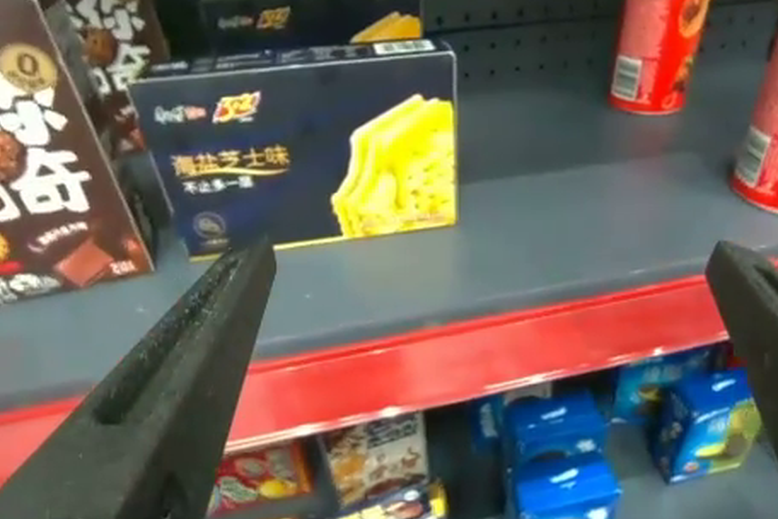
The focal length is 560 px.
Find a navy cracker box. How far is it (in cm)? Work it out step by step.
Pixel: (319, 145)
Edges: (154, 164), (455, 128)
Apparent size = √((455 - 154)² + (164 - 128)²) = 303 px
True size ≈ 15.9 cm
Distance = focal length · true size / apparent size = 560 · 15.9 / 303 = 29.4 cm
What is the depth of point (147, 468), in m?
0.071
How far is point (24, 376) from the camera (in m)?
0.262
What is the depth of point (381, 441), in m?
0.580
